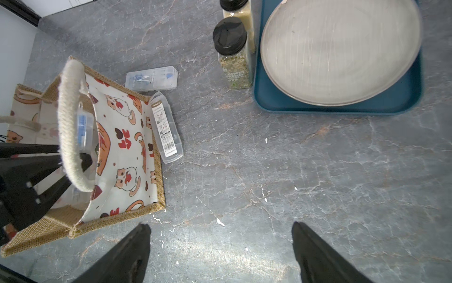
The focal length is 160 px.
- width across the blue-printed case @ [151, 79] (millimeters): 46
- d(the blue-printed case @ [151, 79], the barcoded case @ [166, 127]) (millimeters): 109
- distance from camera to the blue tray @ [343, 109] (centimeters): 24
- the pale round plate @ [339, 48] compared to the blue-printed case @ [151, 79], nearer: pale round plate
